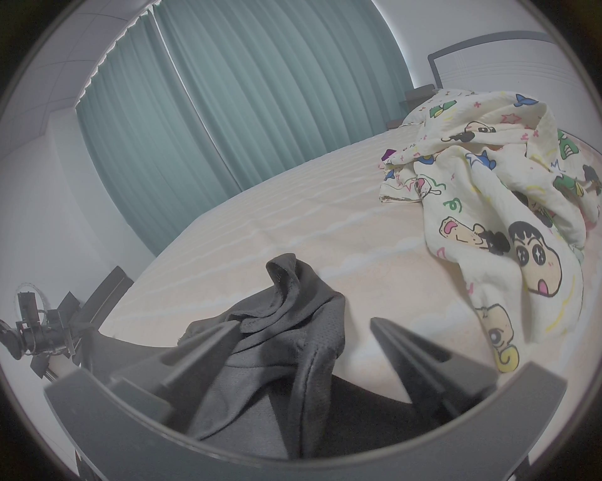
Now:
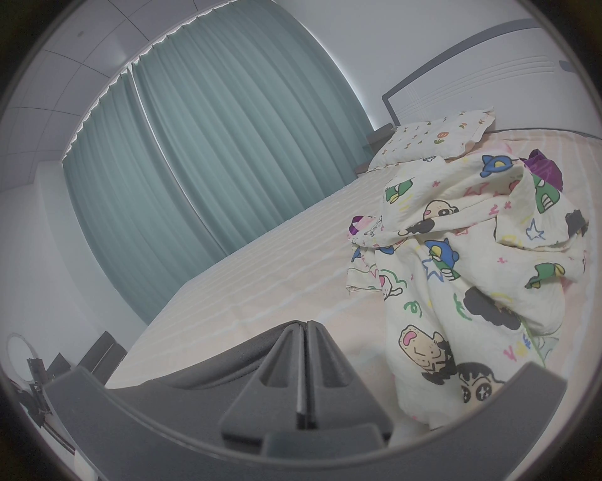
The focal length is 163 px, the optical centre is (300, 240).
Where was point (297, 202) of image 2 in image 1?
[322, 147]
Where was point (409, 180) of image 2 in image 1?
[453, 100]
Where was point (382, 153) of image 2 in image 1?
[419, 110]
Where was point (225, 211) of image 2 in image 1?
[246, 148]
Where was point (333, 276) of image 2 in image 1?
[364, 192]
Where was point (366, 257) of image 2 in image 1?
[400, 175]
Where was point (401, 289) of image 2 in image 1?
[440, 191]
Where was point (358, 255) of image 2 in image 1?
[392, 176]
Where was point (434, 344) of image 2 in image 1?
[475, 234]
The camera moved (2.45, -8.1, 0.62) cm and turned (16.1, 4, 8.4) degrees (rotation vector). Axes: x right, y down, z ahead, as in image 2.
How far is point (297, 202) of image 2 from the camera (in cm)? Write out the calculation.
Match in image 1: (322, 147)
Lens distortion: too large to triangulate
Estimated depth ≈ 134.8 cm
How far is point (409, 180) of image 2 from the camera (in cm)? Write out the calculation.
Match in image 1: (453, 100)
Lens distortion: too large to triangulate
Estimated depth ≈ 15.2 cm
